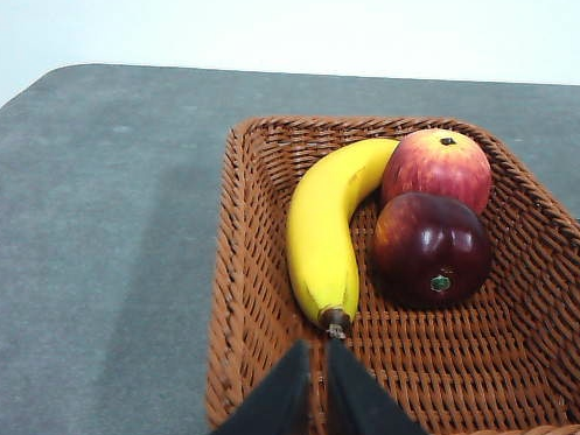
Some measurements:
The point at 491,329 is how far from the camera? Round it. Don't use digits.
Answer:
twenty-nine centimetres
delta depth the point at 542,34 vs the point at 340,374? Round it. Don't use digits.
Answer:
fifty-nine centimetres
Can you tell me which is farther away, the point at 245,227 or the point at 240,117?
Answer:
the point at 240,117
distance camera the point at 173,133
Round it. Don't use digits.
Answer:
fifty-two centimetres
